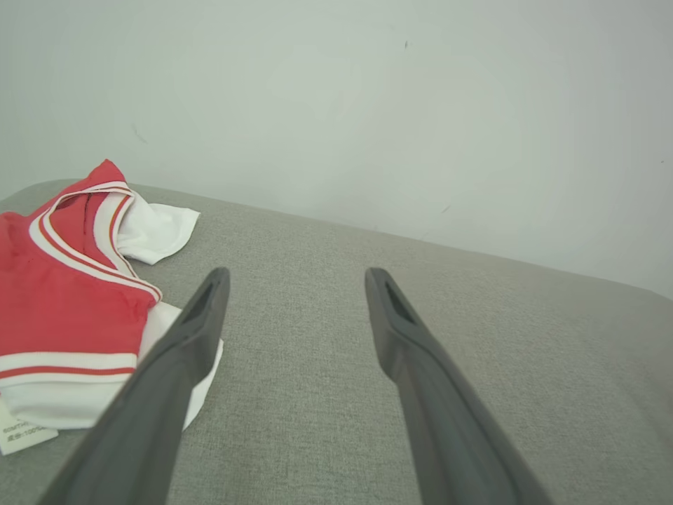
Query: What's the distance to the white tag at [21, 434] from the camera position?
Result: 14.0 cm
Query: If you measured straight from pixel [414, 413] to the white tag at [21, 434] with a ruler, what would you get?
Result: 18.5 cm
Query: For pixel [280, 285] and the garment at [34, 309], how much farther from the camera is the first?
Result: 13.4 cm
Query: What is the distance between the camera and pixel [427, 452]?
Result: 6.6 cm
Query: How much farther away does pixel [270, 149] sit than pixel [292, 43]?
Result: 7.4 cm
